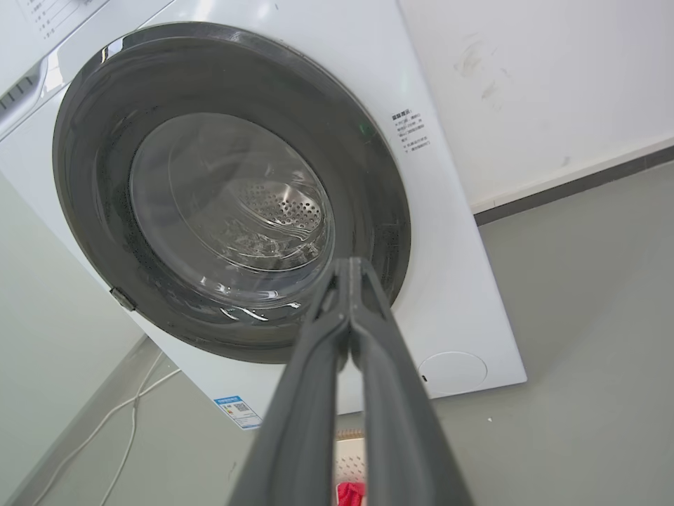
Could you check if the spot at pixel (248,159) is closer to the camera than 20 cm? (Y/N)
=> N
What's the camera's distance to the spot at pixel (491,116)?
=> approx. 91.2 cm
Which is closer to where the photo was taken from, the spot at pixel (108,324) or the spot at pixel (340,110)?
=> the spot at pixel (340,110)
